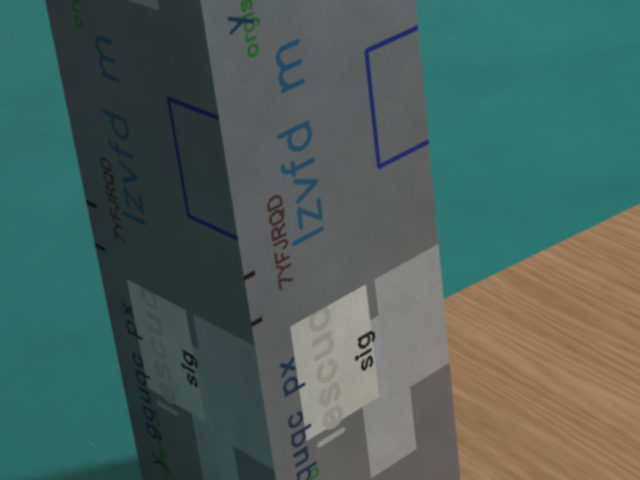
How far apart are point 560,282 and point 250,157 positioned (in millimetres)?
243

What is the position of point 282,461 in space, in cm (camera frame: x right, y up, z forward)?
(-1.0, -6.2, 47.7)

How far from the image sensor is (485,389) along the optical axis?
59.2 centimetres

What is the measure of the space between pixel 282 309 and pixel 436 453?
0.09 m

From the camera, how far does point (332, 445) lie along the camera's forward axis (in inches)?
19.24

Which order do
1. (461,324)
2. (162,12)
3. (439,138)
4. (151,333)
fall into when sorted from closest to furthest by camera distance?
(162,12), (151,333), (461,324), (439,138)

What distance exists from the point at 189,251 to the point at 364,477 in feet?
0.30

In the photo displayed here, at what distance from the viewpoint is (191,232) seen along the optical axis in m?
0.46

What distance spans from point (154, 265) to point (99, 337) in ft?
0.59

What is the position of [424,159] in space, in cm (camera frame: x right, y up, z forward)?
(2.9, 2.3, 47.9)

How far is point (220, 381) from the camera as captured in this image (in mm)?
478

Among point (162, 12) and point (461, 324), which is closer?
point (162, 12)

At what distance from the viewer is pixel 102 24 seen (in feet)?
1.47

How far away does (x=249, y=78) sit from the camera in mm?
427

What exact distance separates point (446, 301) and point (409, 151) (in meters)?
0.18

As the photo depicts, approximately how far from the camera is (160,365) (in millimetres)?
502

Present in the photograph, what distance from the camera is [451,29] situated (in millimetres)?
887

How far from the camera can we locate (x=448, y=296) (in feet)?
2.13

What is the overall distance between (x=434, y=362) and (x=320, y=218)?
7.4 cm

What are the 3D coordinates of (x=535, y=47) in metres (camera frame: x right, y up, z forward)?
(0.108, 0.096, 0.853)

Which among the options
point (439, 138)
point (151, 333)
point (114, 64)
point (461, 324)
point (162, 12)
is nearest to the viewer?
point (162, 12)

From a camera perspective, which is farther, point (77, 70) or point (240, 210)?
point (77, 70)
